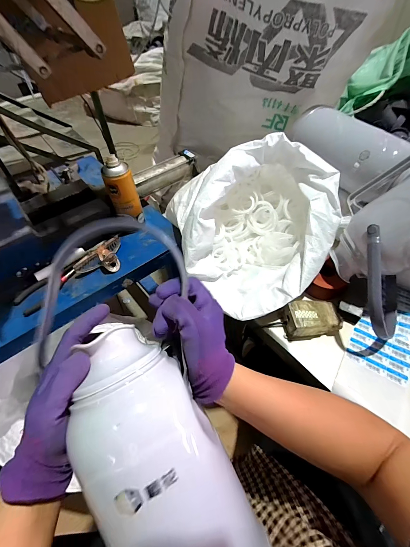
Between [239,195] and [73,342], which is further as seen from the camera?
[239,195]

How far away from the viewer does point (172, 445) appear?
0.262 m

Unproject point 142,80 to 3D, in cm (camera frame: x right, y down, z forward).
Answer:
(-52.9, -162.6, 222.3)

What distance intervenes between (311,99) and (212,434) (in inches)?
34.41

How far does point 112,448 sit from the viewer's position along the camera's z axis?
243 millimetres

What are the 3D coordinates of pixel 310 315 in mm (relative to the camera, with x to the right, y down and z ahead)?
(209, 82, 521)

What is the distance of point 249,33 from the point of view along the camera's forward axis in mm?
618

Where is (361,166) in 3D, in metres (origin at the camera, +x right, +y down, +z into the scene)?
(0.354, -0.242, 0.597)

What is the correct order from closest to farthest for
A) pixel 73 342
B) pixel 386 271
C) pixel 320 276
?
pixel 73 342 < pixel 386 271 < pixel 320 276

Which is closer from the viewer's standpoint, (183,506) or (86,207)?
(183,506)

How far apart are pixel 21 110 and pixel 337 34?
2.196 meters

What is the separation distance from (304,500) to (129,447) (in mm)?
342

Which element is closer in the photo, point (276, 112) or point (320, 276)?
point (320, 276)

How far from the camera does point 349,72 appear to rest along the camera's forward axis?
2.560 feet

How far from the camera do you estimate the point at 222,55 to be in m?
0.670

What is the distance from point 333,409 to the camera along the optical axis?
1.018 ft

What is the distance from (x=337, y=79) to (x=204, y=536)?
1.024 metres

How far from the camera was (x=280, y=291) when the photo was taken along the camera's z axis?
54.6cm

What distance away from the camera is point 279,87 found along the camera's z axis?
712mm

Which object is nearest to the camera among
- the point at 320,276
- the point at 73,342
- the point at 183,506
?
the point at 183,506

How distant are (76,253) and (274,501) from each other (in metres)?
0.612

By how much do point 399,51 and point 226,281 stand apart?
144.7cm

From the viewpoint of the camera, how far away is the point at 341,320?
538 mm
